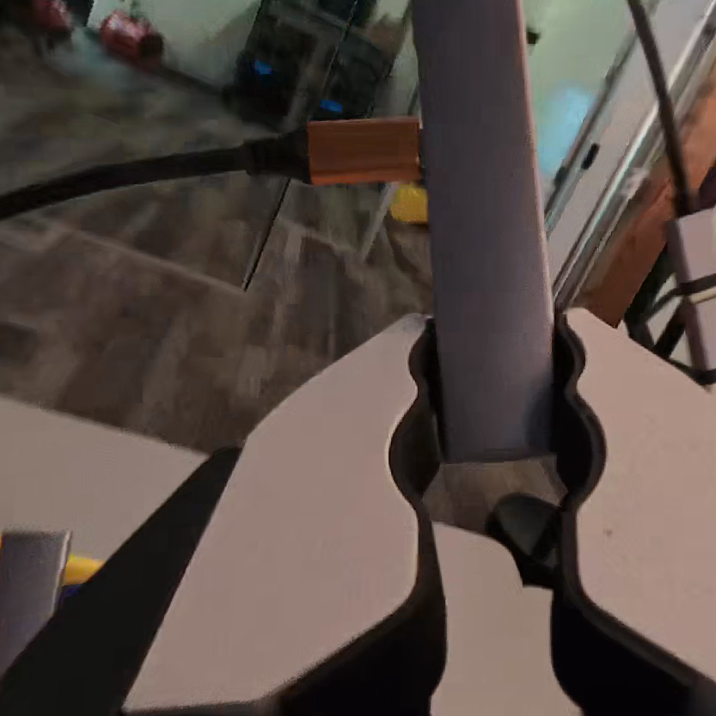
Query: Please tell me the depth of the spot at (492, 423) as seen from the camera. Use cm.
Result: approx. 11.3 centimeters
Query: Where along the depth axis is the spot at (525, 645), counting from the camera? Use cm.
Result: approx. 53.3 centimeters
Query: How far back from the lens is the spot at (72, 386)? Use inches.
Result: approx. 76.0 inches
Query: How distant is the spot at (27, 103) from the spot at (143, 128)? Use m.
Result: approx. 0.706 meters
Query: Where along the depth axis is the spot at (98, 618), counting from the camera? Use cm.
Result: approx. 7.9 centimeters
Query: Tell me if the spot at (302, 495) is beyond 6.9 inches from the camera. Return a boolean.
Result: false
